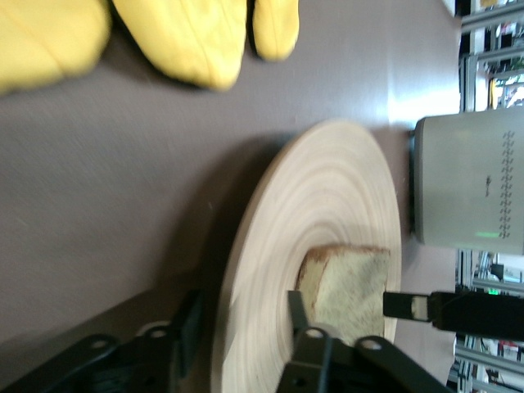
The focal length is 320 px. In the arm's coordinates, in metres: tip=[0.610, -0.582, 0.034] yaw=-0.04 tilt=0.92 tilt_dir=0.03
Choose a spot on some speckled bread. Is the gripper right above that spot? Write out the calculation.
Speckled bread: at (341, 280)
Where the gripper would land: (241, 319)
Gap right in the picture ~ 0.111 m
Gap up in the picture ~ -0.006 m (as if seen from straight overhead; perspective puts the point's pixel above the landing spot)
Picture right, in the arm's axes = (cos(yaw), sin(yaw)) = (cos(-0.04), sin(-0.04)) = (0.999, -0.040)
Picture up, in the arm's axes = (-sin(yaw), cos(yaw)) = (0.040, 0.999)
Move = gap right * picture right + gap up * picture up = 0.111 * (0.999, -0.040) + (-0.006) * (0.040, 0.999) = (0.111, -0.010) m
Target = tip + move = (0.610, -0.582) + (0.111, -0.010) = (0.721, -0.592) m
Distance to move = sqrt(0.111**2 + (-0.010)**2) = 0.111 m
Lined up (within 0.02 m)? 0.111 >= 0.02, so no
